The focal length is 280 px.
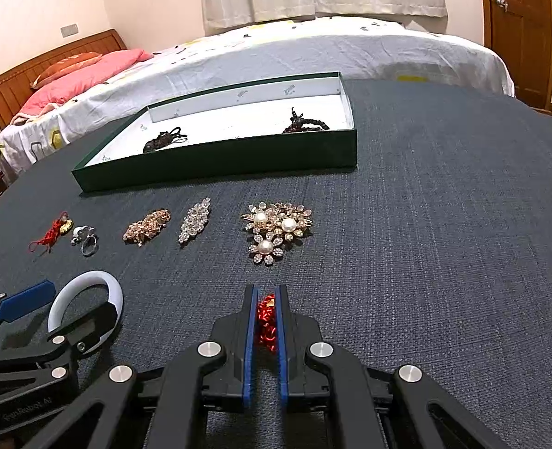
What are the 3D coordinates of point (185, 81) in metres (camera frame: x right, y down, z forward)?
(-0.226, -0.361, 0.630)

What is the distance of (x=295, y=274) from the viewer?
0.17 meters

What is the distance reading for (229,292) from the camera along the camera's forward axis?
16.5 cm

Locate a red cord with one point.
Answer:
[267,319]

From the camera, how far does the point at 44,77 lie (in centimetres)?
105.5

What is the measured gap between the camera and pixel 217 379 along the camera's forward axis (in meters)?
0.07

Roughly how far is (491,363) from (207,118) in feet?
1.43

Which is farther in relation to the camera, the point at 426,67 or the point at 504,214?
the point at 426,67

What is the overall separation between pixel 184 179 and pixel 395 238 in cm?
20.5

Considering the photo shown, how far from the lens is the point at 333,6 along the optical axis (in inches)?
56.69

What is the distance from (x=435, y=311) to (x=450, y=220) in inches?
3.02

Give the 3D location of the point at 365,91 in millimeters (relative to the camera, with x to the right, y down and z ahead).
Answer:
(150, -218, 419)

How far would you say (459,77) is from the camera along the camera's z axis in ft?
1.59

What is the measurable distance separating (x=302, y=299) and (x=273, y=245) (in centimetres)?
4.1

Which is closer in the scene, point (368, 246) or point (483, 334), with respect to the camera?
point (483, 334)

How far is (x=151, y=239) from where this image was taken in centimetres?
21.5

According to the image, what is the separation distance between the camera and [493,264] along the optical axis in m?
0.14

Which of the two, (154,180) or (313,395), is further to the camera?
(154,180)
